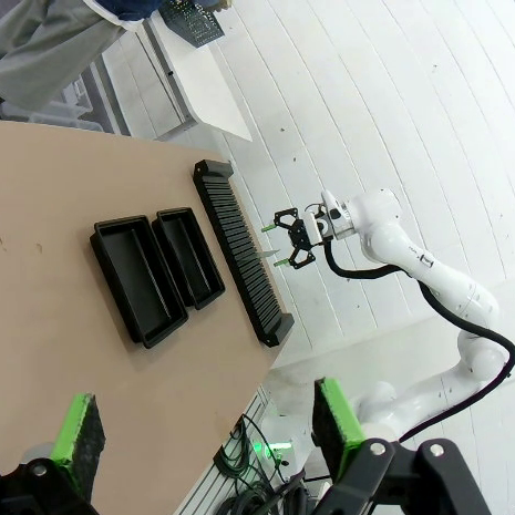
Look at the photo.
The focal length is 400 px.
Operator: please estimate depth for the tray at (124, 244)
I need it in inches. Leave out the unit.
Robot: 24.5
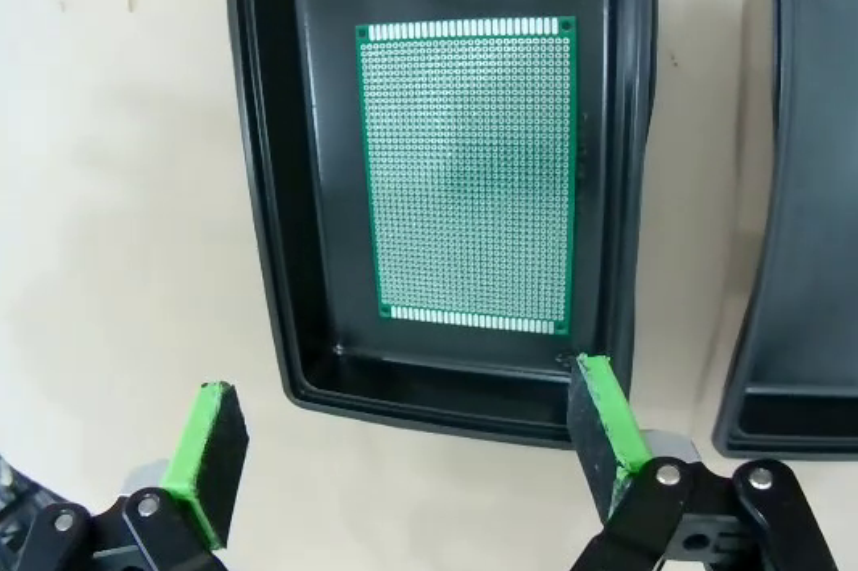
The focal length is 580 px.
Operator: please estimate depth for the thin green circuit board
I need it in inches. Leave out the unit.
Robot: 7.9
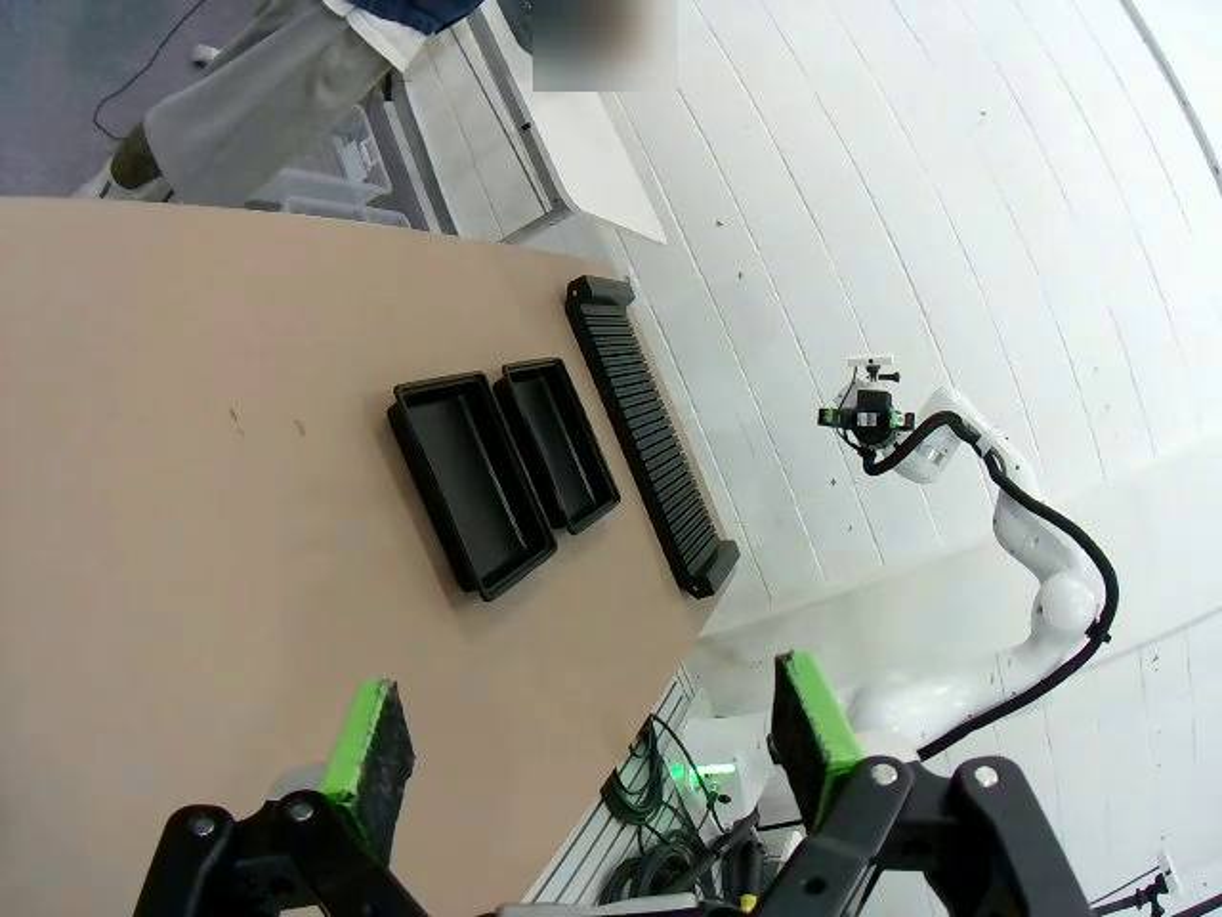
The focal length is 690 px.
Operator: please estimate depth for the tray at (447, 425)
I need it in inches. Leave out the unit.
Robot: 24.4
